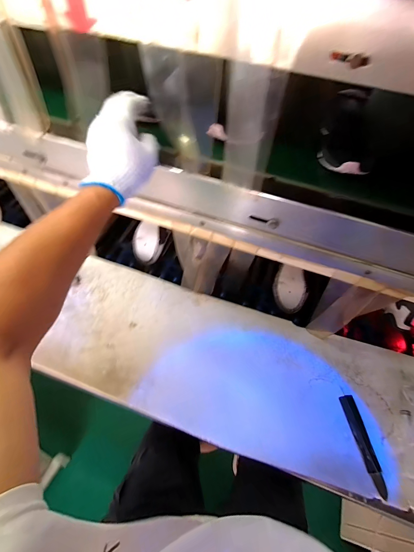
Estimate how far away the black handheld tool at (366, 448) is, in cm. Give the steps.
Edge pixels: (344, 395), (386, 500)
Physical size parallel to the image plane ≈ 21.2 cm
Size in pixels = √((386 - 344)² + (500 - 395)²) = 113 px
Focal length ≈ 280 px
Depth = focal length × physical size / size in pixels = 280 × 21.2 / 113 = 52.5 cm
